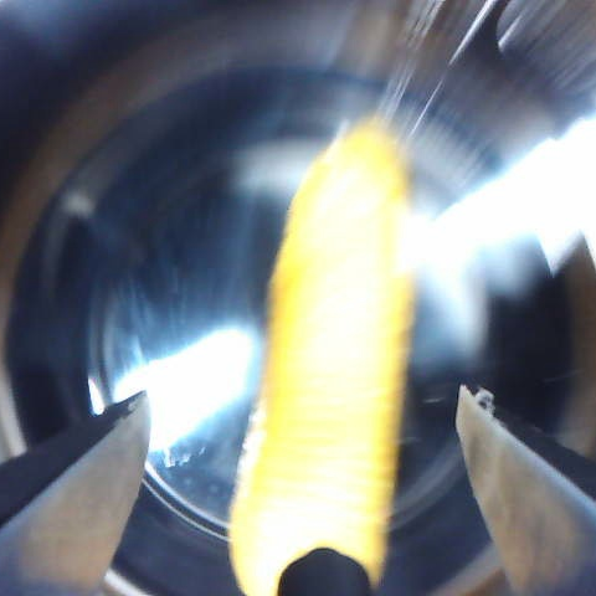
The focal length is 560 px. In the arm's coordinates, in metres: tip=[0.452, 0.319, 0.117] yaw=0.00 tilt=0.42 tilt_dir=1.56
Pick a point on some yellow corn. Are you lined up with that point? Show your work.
Yellow corn: pixel (332, 374)
Where the gripper would land: (315, 400)
Gap right in the picture: about 0.004 m
Gap up in the picture: about 0.006 m
Picture right, in the arm's axes = (cos(yaw), sin(yaw)) = (cos(0.00), sin(0.00)) = (1.000, 0.000)
Picture up, in the arm's axes = (-sin(yaw), cos(yaw)) = (0.000, 1.000)
Move = gap right * picture right + gap up * picture up = 0.004 * (1.000, 0.000) + 0.006 * (0.000, 1.000) = (0.004, 0.006) m
New position = tip + move = (0.452, 0.319) + (0.004, 0.006) = (0.456, 0.325) m
Length of the move = sqrt(0.004^2 + 0.006^2) = 0.007 m
Lined up (within 0.02 m)? 0.007 < 0.02, so yes
